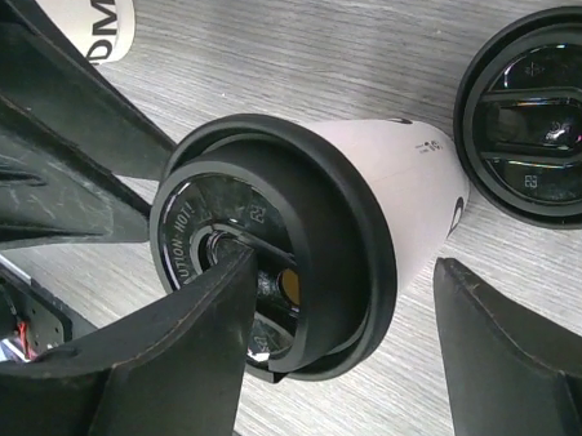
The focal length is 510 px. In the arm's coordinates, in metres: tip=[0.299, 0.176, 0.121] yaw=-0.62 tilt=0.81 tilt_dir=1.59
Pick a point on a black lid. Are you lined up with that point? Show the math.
Black lid: pixel (573, 107)
Where the gripper would land if lowered straight down: (343, 268)
Offset right in the picture ≈ 0.045 m
Offset up in the picture ≈ 0.044 m
Picture right, in the arm's axes = (cos(yaw), sin(yaw)) = (cos(-0.62), sin(-0.62)) = (0.814, -0.581)
Picture up, in the arm's axes = (-sin(yaw), cos(yaw)) = (0.581, 0.814)
Move = offset right × picture right + offset up × picture up = 0.045 × (0.814, -0.581) + 0.044 × (0.581, 0.814) = (0.062, 0.010) m
Goal = tip + move = (0.299, 0.176) + (0.062, 0.010) = (0.361, 0.186) m
Length of the move = √(0.062² + 0.010²) = 0.063 m
Lined up (within 0.02 m)? 0.063 ≥ 0.02, so no
